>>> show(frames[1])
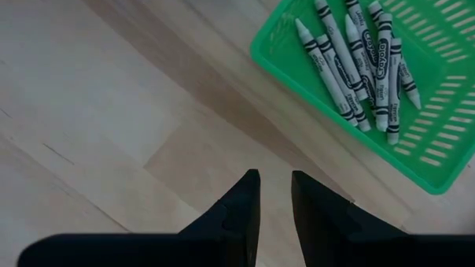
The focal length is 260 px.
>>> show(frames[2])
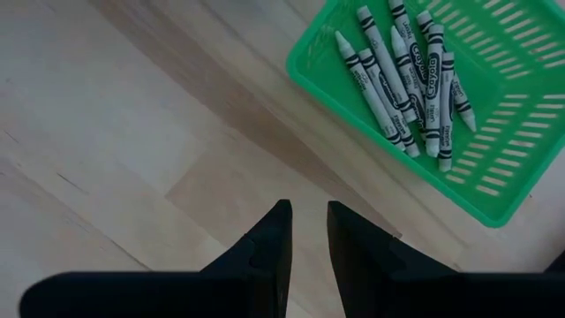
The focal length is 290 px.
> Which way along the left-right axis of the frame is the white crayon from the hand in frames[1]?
Right
